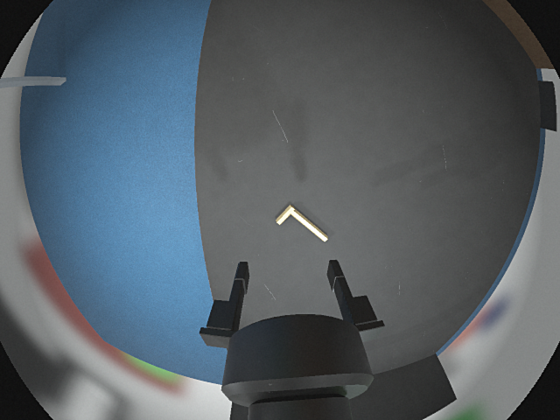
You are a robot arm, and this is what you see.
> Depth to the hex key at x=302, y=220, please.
About 25.6 cm.
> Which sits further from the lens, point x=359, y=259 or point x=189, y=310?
Point x=189, y=310.
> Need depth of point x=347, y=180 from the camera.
About 24.3 cm.
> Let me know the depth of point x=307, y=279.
About 30.7 cm.
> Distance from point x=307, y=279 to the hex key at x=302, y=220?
About 11.7 cm.
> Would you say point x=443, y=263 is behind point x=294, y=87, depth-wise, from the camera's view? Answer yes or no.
Yes.
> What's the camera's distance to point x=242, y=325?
About 36.3 cm.
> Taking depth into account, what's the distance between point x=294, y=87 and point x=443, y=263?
About 44.8 cm.
